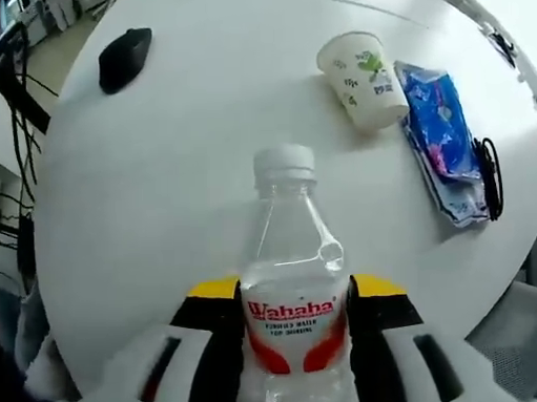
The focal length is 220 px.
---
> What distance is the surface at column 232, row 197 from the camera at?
About 16.5 centimetres.
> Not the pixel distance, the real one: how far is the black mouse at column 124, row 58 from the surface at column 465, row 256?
I get 42.7 centimetres.
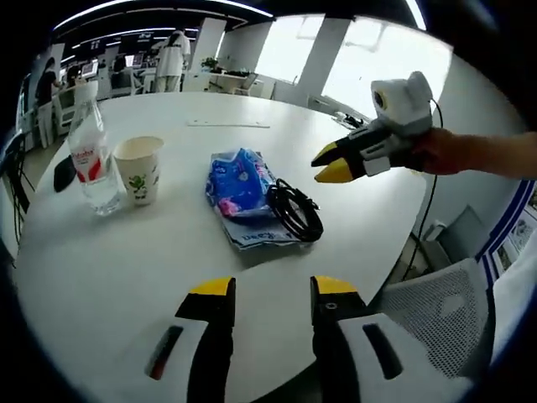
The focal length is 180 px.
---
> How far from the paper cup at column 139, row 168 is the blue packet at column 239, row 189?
Best guess: 14.8 centimetres.
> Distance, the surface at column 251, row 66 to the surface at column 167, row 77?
I'd say 305.0 centimetres.
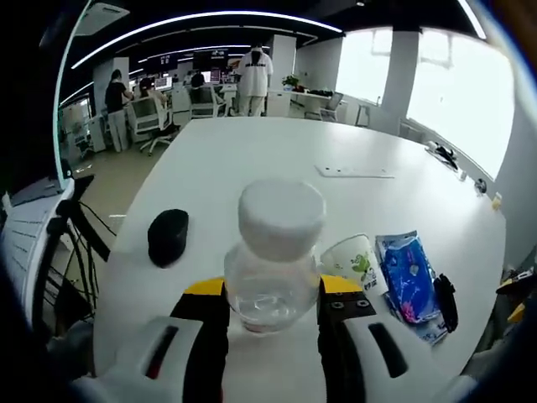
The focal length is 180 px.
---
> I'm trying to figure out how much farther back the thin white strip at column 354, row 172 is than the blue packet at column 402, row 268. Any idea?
The thin white strip at column 354, row 172 is 27.0 centimetres farther back.
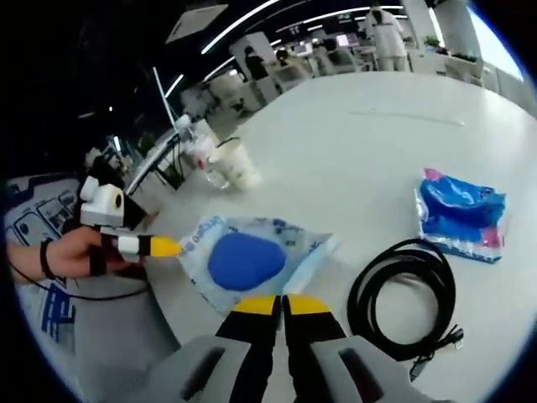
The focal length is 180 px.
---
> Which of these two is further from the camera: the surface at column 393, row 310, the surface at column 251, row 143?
It's the surface at column 251, row 143.
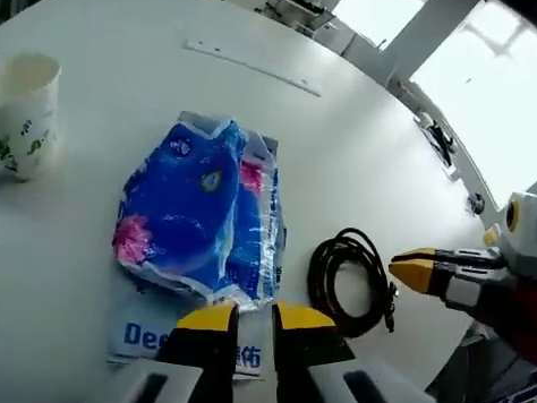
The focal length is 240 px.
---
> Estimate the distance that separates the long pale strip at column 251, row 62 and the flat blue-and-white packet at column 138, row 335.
My estimate is 44.5 centimetres.
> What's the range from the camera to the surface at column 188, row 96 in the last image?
25.5 centimetres or so.
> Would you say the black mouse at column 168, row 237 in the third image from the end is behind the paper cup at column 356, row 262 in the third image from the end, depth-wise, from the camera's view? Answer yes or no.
yes
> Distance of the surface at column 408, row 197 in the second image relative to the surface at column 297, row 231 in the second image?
Roughly 64.8 centimetres.
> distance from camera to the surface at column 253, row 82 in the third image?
Roughly 212.0 centimetres.
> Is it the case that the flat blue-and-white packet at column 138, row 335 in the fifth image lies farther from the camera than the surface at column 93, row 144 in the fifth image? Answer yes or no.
no
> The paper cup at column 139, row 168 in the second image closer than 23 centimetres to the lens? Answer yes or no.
yes
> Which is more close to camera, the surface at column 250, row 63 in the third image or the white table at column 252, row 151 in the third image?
The white table at column 252, row 151 in the third image is closest.
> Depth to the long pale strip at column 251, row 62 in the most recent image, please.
That's 39.3 centimetres.
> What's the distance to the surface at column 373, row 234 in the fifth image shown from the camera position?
29.7 centimetres or so.
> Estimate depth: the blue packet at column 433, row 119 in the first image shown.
Its depth is about 18.1 centimetres.
